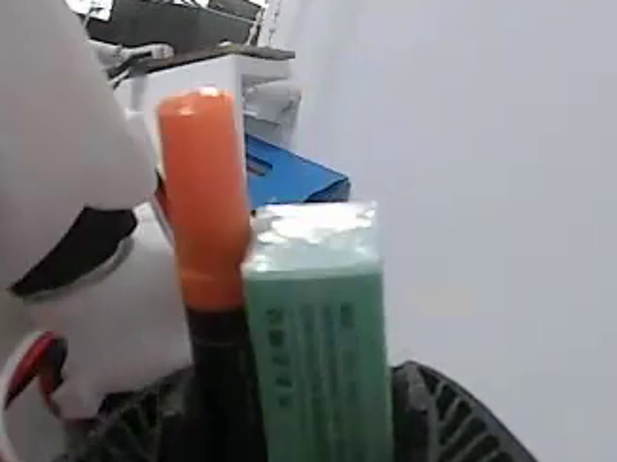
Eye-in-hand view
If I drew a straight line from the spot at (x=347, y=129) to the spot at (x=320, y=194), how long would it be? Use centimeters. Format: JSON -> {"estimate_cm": 5.4}
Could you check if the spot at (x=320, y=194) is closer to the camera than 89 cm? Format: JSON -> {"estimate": true}
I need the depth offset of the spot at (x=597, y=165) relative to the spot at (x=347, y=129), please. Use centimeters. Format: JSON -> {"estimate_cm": -13.6}
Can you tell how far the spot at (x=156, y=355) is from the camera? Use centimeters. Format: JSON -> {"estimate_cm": 15.2}
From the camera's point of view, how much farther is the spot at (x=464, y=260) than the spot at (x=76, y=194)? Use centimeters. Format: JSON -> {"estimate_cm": 43.0}
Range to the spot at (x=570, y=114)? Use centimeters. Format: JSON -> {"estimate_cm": 52.7}
